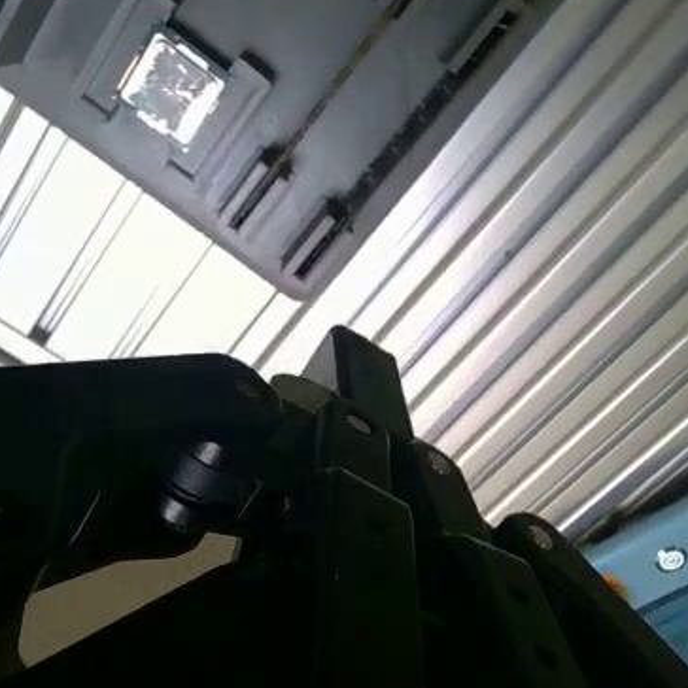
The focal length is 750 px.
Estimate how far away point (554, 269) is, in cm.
35.9
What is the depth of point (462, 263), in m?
0.358
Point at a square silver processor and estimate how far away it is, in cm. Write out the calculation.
Position in the image: (171, 86)
Edges: (135, 62), (209, 114)
Apparent size = √((209 - 135)² + (114 - 62)²) = 90 px
Physical size ≈ 3.5 cm
Distance from the camera = focal length · physical size / apparent size = 750 · 3.5 / 90 = 29.2 cm
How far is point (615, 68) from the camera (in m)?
0.316
